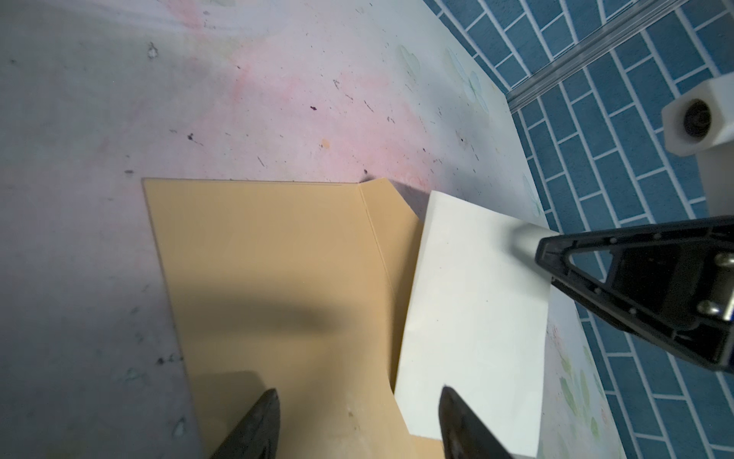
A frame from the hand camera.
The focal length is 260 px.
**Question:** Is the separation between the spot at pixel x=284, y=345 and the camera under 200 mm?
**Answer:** yes

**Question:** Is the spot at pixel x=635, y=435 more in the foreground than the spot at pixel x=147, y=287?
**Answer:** no

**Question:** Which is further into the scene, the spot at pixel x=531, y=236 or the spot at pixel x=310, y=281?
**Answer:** spot at pixel x=531, y=236

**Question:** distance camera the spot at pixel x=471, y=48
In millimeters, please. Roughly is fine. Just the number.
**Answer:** 488

